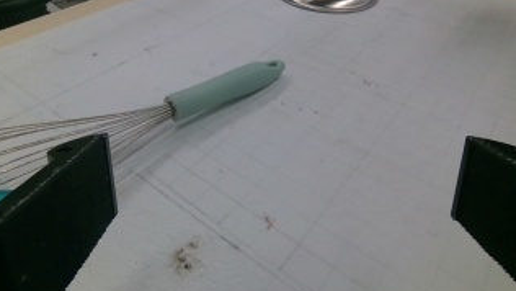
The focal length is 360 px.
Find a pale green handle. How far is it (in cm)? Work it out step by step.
Pixel: (257, 76)
Opposite edges: (222, 75), (231, 100)
Size in pixels = √((231 - 222)² + (100 - 75)²) = 27 px
True size ≈ 2.2 cm
Distance = focal length · true size / size in pixels = 360 · 2.2 / 27 = 29.3 cm
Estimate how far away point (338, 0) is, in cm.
48.5
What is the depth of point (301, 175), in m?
0.255
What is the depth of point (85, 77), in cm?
34.3
